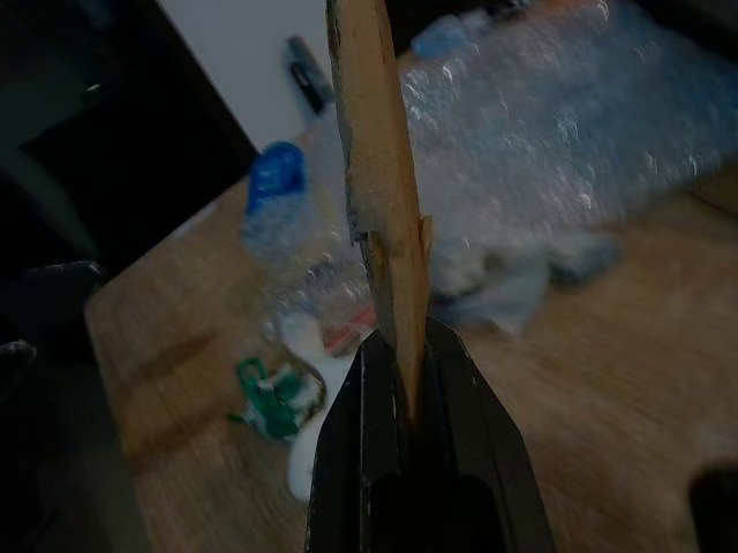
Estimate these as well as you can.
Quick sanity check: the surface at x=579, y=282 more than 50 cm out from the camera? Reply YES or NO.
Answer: NO
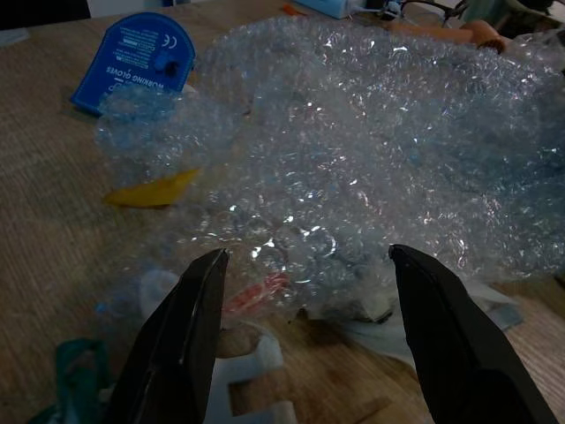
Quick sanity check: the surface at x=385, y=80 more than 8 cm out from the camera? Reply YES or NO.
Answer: YES
